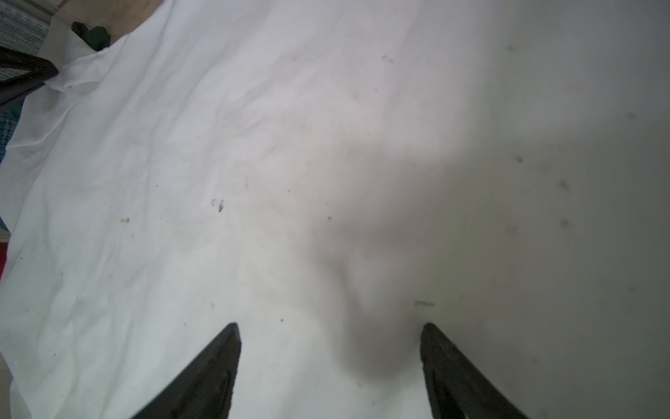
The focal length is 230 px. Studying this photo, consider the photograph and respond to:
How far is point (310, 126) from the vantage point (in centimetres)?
14.4

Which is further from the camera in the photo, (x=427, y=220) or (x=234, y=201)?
(x=234, y=201)

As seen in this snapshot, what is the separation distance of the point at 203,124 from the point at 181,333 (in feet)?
0.511

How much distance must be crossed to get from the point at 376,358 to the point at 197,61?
254 mm

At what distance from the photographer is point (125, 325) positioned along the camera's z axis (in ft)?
0.718

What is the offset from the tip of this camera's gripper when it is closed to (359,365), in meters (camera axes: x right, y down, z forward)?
(0.015, 0.025, 0.025)

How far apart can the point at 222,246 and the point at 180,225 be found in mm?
54

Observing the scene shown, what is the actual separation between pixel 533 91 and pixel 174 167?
247mm

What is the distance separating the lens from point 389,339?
11.4 centimetres

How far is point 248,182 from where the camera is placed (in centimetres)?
16.3

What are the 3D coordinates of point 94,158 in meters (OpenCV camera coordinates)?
(-0.293, -0.056, 0.290)

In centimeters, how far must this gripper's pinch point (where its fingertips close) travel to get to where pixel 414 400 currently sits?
5.2

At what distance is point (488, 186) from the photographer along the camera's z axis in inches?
3.97

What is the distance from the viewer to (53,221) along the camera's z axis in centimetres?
33.5

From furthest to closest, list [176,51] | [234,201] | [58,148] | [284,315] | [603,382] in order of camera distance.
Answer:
1. [58,148]
2. [176,51]
3. [234,201]
4. [284,315]
5. [603,382]

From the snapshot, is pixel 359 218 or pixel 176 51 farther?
pixel 176 51

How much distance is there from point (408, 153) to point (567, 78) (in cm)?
6.4

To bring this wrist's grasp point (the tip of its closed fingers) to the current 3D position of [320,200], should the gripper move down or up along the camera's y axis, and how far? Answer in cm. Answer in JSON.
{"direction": "up", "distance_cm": 5.4}

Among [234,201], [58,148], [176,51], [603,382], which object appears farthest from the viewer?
[58,148]

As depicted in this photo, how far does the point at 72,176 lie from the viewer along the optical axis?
316 mm

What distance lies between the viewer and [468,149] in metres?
0.105

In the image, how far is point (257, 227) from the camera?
0.512ft

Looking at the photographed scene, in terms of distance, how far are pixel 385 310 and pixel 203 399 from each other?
0.080 meters

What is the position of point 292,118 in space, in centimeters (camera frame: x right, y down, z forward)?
(-2.5, -5.3, 15.1)

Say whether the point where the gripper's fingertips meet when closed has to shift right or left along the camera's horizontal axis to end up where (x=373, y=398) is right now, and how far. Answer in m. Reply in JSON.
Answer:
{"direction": "right", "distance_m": 0.022}

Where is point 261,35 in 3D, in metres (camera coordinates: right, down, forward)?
(-0.051, -0.118, 0.172)
